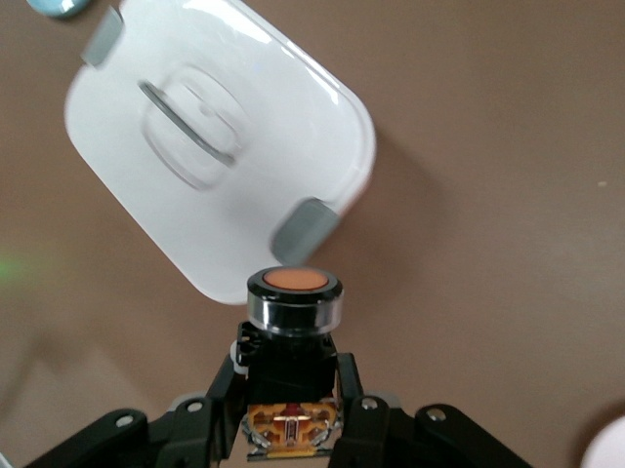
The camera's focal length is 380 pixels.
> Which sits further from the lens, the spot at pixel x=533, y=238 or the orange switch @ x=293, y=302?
the spot at pixel x=533, y=238
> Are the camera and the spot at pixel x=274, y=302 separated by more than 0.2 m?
no
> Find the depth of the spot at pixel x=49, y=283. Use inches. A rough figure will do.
26 in
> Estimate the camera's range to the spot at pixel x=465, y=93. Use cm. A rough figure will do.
43 cm
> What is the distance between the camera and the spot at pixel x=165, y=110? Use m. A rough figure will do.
0.38 m
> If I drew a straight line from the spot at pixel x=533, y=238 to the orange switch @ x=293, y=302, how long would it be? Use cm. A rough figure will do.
38 cm
